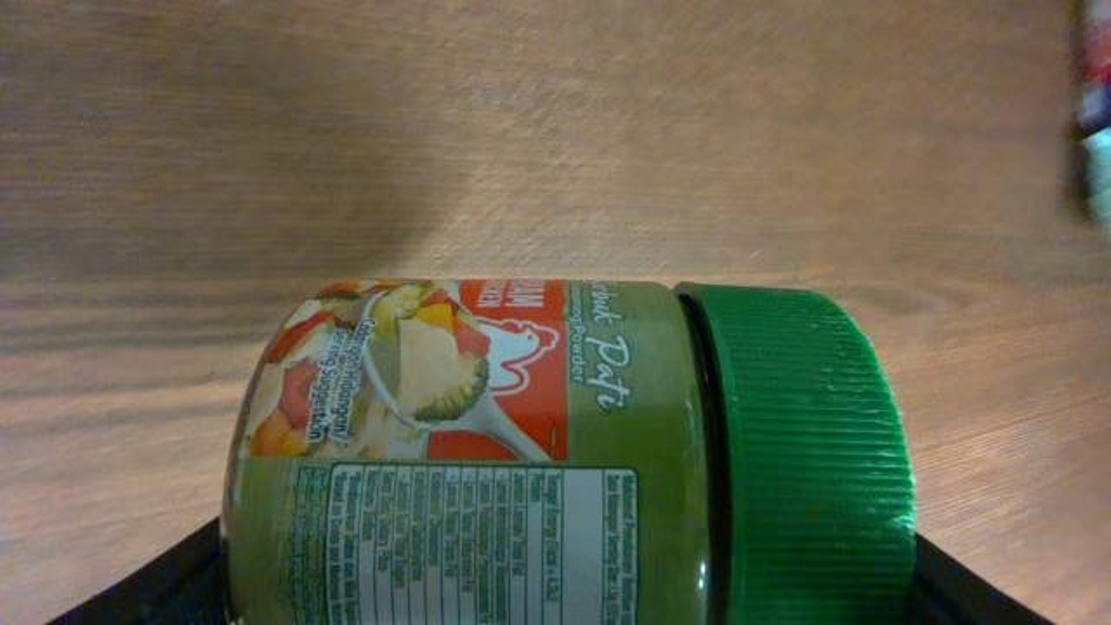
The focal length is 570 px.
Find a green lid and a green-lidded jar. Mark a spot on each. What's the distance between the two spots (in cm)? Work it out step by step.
Green lid: pixel (820, 476), depth ≈ 6.8 cm
Green-lidded jar: pixel (549, 452), depth ≈ 6.7 cm
Offset across the image ≈ 3.3 cm
Depth offset = 6.8 - 6.7 = 0.1 cm
Total distance = √(offset across the image² + depth offset²) = √(3.3² + 0.1²) = 3.3 cm
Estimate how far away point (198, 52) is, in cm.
14.3
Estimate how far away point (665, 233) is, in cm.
20.9
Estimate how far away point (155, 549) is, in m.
0.149
